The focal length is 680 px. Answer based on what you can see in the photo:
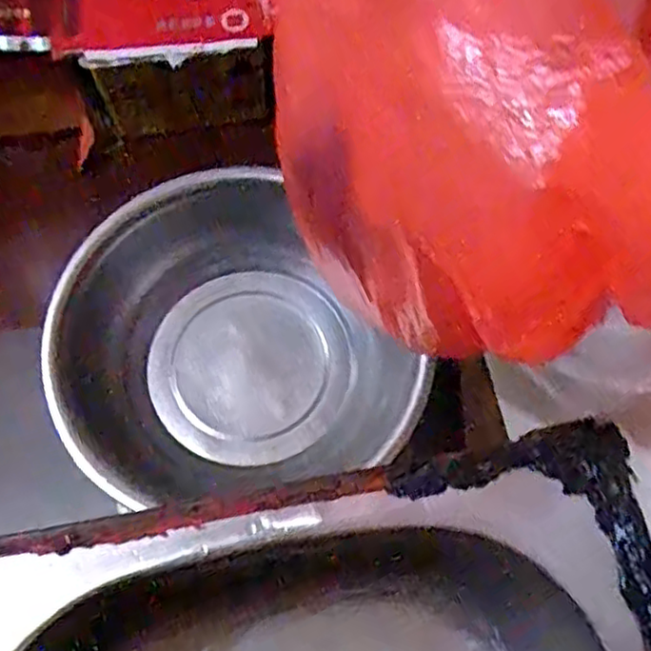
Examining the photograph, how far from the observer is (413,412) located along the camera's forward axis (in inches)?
23.66

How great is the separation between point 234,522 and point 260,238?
0.43 metres

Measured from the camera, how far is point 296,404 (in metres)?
0.69

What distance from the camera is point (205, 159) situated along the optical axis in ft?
2.19

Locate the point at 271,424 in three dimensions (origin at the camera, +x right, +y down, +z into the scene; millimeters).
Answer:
(-55, 100, 696)

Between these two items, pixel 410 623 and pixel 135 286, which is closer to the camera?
pixel 410 623

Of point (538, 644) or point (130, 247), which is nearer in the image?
point (538, 644)

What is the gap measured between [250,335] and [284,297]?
0.06m

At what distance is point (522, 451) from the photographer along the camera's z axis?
0.38 m

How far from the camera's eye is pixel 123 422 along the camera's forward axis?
26.46 inches

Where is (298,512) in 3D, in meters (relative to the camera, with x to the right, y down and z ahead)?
(-0.014, 0.099, 0.362)

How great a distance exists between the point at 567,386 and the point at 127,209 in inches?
16.97

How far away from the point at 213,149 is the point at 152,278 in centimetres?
14.8

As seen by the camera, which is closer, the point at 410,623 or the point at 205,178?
the point at 410,623

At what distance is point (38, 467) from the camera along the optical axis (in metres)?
0.56

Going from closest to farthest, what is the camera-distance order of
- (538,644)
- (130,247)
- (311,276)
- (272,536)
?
(272,536) → (538,644) → (130,247) → (311,276)

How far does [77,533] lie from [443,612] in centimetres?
24.4

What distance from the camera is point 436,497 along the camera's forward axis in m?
0.37

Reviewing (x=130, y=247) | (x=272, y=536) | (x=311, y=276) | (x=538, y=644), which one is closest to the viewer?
(x=272, y=536)

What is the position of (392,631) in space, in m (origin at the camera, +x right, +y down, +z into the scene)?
(0.044, 0.202, 0.452)

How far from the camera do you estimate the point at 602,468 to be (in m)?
0.37

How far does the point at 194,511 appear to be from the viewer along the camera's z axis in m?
0.37

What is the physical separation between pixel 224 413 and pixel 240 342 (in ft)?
0.24
